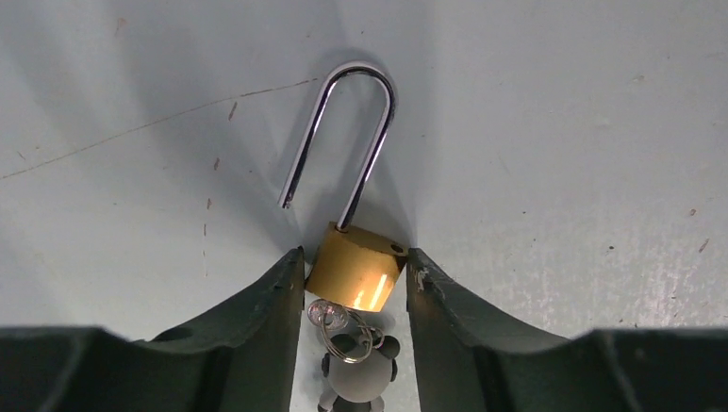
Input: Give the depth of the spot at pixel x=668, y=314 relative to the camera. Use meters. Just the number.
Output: 0.167
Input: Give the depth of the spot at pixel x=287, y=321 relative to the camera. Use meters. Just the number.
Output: 0.101
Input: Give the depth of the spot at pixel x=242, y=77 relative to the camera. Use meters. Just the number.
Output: 0.121
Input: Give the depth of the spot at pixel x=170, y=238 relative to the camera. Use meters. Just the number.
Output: 0.147
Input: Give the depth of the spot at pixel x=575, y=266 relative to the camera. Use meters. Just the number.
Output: 0.155
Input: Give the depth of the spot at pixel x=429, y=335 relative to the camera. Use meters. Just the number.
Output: 0.094
